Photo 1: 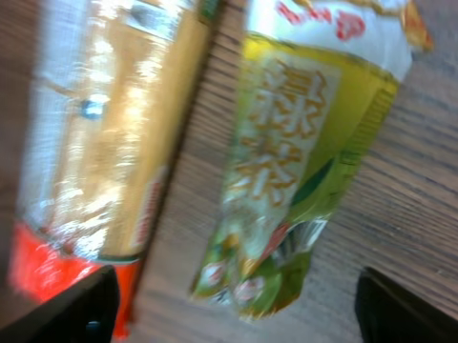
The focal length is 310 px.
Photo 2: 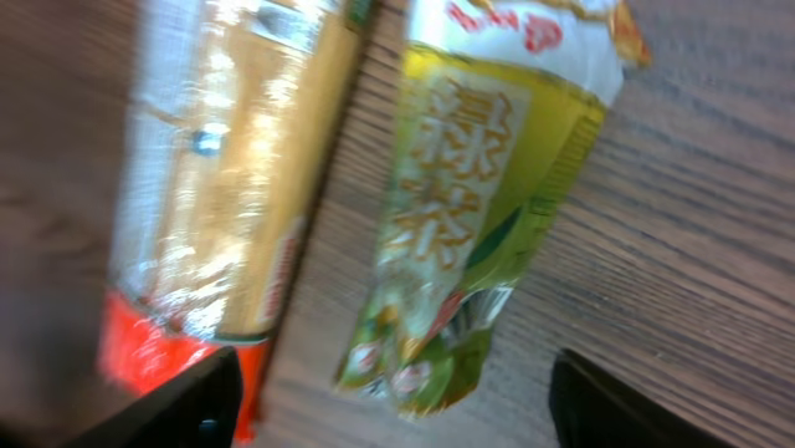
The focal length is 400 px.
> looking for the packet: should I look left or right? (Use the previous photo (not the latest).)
left
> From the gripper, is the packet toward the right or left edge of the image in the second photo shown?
left
